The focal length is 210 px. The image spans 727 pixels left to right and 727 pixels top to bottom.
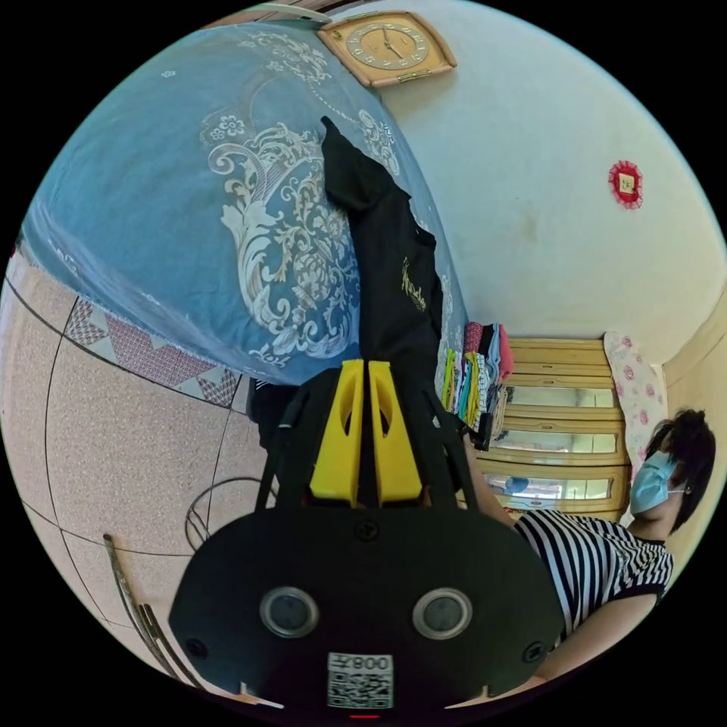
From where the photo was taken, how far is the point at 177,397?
0.51m

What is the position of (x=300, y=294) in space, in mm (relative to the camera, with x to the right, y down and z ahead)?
(-85, -95, 252)

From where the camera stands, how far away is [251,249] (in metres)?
0.19

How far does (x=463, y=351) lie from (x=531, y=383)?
75.4cm

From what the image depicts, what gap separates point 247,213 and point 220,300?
0.10 metres

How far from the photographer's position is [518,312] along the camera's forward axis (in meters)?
1.45

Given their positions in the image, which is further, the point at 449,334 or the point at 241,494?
the point at 449,334

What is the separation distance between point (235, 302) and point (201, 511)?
33.94 inches

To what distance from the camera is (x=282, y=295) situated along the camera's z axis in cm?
22.9

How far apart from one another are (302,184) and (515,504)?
214.1 cm

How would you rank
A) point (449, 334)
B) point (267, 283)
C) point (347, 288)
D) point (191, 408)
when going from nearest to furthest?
point (267, 283), point (347, 288), point (191, 408), point (449, 334)

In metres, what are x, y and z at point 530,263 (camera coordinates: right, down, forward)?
(1.031, -0.670, 0.993)

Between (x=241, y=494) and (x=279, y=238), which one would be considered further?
(x=241, y=494)

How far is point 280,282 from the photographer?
0.734ft

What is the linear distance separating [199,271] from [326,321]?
0.18 metres

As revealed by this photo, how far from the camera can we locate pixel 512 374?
5.293ft

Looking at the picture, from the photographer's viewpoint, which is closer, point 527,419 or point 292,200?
point 292,200

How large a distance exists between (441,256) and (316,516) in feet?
3.77

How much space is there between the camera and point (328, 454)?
71 millimetres

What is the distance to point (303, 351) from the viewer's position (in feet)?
0.90

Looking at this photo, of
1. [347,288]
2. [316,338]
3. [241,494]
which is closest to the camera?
[316,338]

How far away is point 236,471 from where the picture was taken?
0.69m

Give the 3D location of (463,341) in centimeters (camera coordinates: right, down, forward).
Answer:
(70.6, -20.4, 145.7)
